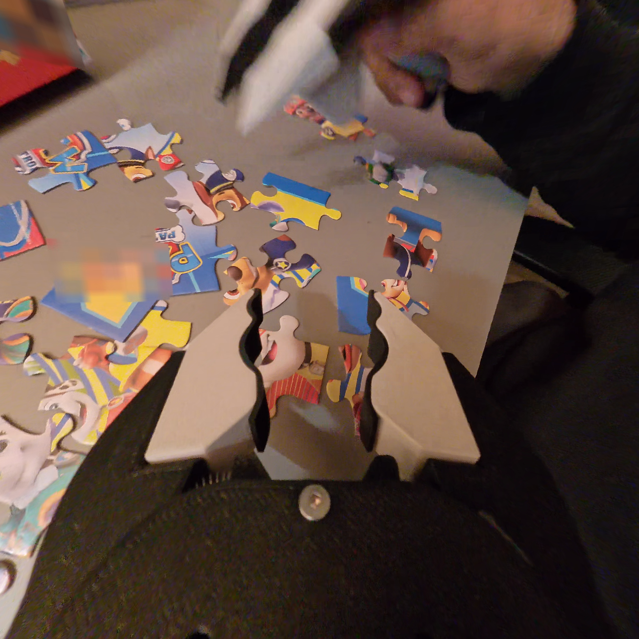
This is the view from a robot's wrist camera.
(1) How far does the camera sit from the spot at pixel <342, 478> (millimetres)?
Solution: 157mm.
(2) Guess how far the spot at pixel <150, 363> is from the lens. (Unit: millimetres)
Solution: 164mm.
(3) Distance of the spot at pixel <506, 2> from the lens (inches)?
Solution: 5.4in.
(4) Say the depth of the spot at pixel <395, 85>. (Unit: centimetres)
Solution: 18.3cm.
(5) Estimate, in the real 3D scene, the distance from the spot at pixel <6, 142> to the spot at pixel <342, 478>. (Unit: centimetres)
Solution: 35.0cm.
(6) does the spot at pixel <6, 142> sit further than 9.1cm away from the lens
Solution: Yes.
